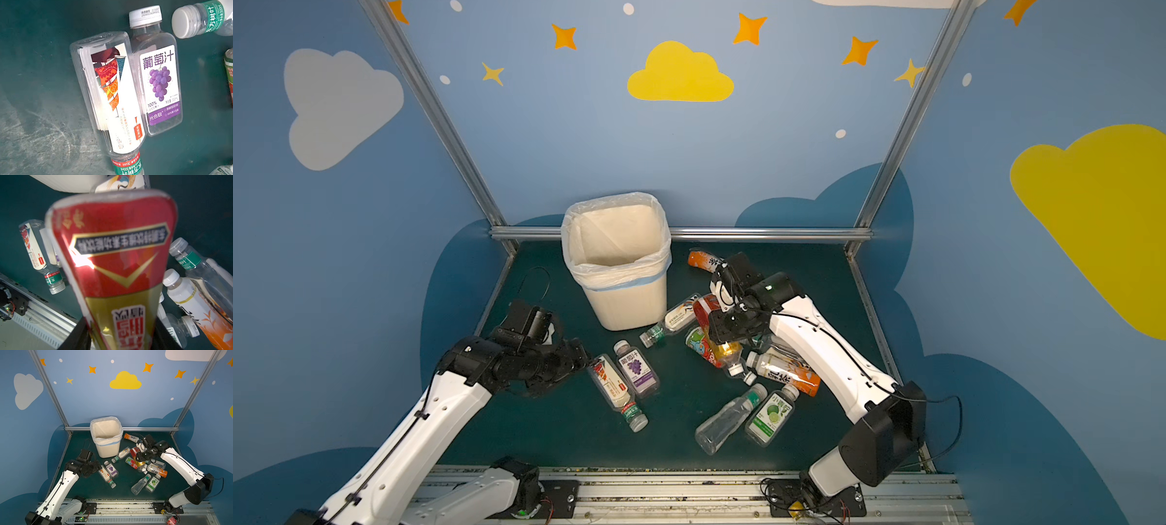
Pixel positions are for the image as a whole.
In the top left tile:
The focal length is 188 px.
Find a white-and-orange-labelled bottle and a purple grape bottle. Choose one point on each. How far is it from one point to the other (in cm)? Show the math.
White-and-orange-labelled bottle: at (111, 100), depth ≈ 19.6 cm
Purple grape bottle: at (160, 82), depth ≈ 24.7 cm
Offset in the image plane ≈ 6.5 cm
Depth offset = 24.7 - 19.6 = 5.1 cm
Distance = √(offset in the image plane² + depth offset²) = √(6.5² + 5.1²) = 8.3 cm
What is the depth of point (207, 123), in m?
0.354
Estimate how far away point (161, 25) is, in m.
0.275
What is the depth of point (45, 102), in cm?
23.4
